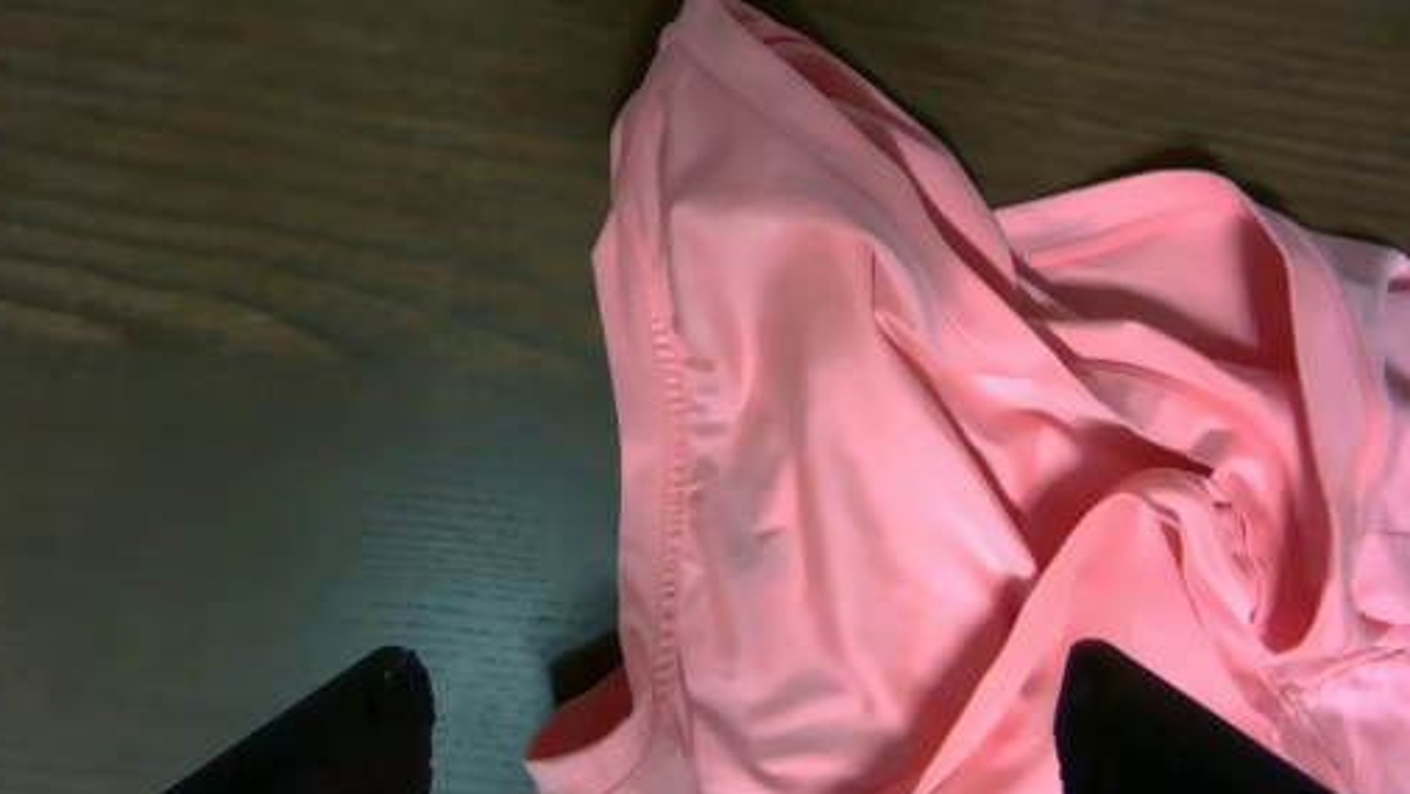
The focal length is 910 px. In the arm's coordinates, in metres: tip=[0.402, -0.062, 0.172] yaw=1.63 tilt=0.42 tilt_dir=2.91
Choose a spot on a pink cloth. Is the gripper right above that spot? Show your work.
Pink cloth: pixel (1113, 410)
Where the gripper would land: (648, 453)
Offset right in the image ~ 0.135 m
Offset up in the image ~ 0.014 m
Image right, in the arm's axes = (cos(yaw), sin(yaw)) = (cos(1.63), sin(1.63)) = (-0.059, 0.998)
Image up, in the arm's axes = (-sin(yaw), cos(yaw)) = (-0.998, -0.059)
Move = offset right * image right + offset up * image up = 0.135 * (-0.059, 0.998) + 0.014 * (-0.998, -0.059) = (-0.022, 0.134) m
Goal = tip + move = (0.402, -0.062) + (-0.022, 0.134) = (0.380, 0.072) m
Length of the move = sqrt((-0.022)**2 + 0.134**2) = 0.136 m
Lined up (within 0.02 m)? 0.136 >= 0.02, so no
